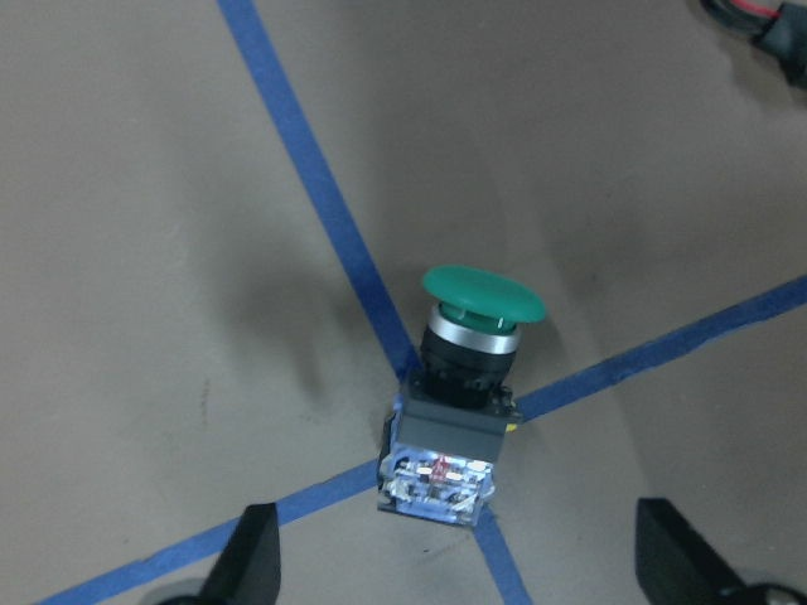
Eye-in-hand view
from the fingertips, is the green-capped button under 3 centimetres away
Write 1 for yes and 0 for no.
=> 0
